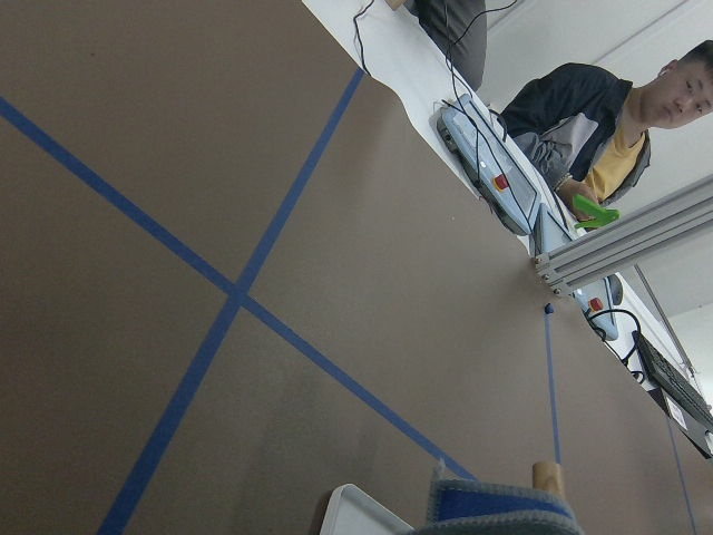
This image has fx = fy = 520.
Between point column 458, row 158 and the operator seen at column 624, row 124, the one that lies farther from the camera is the operator seen at column 624, row 124.
Behind point column 406, row 40, at a greater camera distance, sits point column 560, row 156, by 38.4 cm.
Depth-wise, of point column 245, row 275 and point column 315, row 152, the nearer is point column 245, row 275.
Judging by eye, point column 378, row 362 is 41.2 cm from the camera.
Measured from the camera, point column 259, row 135 is 42.8 cm away.
The distance separating the operator seen at column 624, row 124 and point column 259, row 135 is roughly 146.8 cm.
